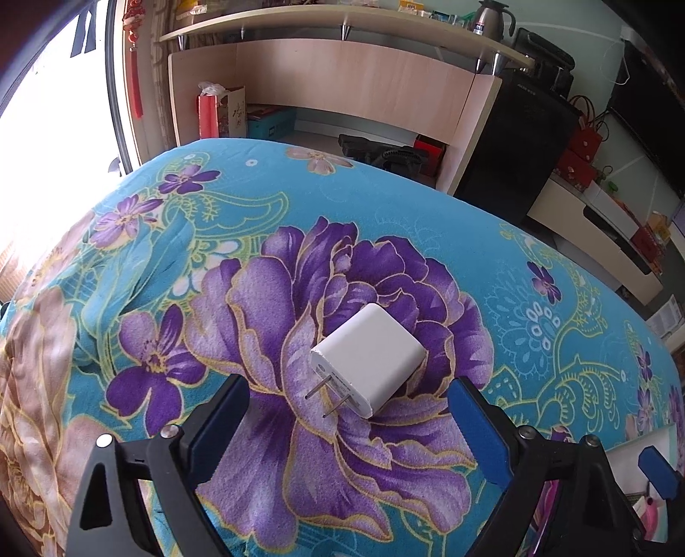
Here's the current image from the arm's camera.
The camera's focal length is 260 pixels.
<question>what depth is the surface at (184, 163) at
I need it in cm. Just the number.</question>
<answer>23.0</answer>
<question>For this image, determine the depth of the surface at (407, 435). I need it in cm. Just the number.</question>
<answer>12.1</answer>
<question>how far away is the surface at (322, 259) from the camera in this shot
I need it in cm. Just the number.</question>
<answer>17.7</answer>
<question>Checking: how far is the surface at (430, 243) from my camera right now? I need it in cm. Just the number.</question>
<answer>20.3</answer>
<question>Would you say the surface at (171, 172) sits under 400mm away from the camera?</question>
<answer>Yes.</answer>
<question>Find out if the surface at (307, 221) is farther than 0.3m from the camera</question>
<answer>No.</answer>
